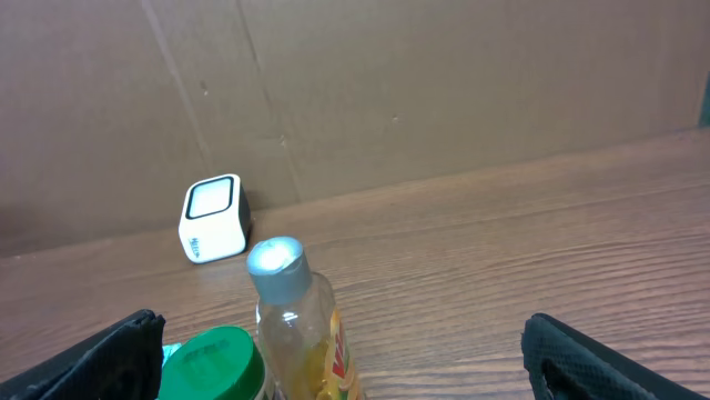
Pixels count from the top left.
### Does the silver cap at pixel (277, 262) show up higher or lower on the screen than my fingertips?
higher

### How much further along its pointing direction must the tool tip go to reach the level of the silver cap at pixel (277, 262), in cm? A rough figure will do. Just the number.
8

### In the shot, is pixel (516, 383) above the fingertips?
no

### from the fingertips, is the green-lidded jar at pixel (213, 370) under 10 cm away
no

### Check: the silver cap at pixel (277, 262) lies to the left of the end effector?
yes

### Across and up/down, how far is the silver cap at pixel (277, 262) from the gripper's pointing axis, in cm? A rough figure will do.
4 to the left; 4 down

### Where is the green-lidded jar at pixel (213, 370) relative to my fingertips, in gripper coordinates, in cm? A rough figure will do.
9 to the left; 13 down; 9 forward

